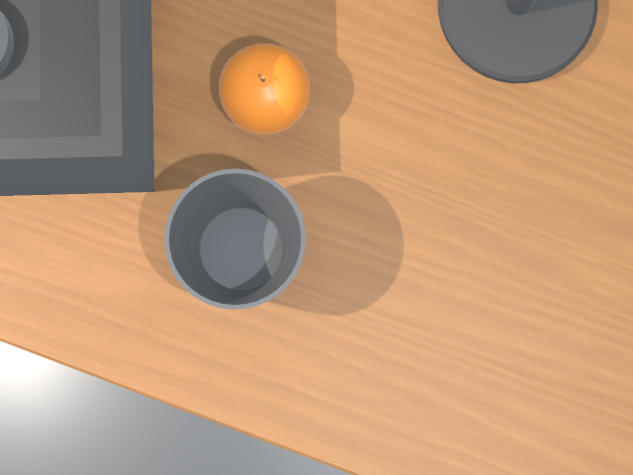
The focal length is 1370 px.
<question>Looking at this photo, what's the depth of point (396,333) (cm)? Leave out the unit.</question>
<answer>96.8</answer>
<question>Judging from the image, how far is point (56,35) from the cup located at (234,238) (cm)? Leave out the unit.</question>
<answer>19.5</answer>
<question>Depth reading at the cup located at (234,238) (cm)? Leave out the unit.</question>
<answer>96.9</answer>
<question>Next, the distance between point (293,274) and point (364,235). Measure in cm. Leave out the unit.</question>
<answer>10.3</answer>
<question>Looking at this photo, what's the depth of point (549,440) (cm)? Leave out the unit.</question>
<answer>96.1</answer>
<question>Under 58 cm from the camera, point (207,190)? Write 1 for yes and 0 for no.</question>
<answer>0</answer>
